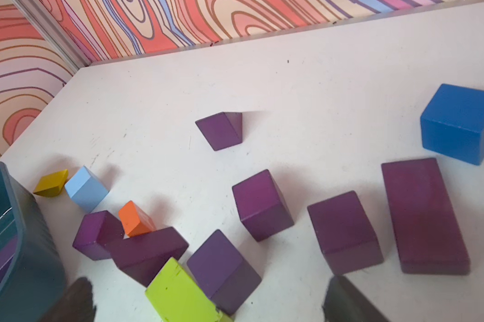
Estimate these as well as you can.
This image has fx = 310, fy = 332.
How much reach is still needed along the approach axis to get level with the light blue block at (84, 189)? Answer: ~20.4 cm.
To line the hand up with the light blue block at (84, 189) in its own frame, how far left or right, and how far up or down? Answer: Left 13.7 cm / down 12.5 cm.
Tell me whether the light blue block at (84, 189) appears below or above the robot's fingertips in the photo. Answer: Above.
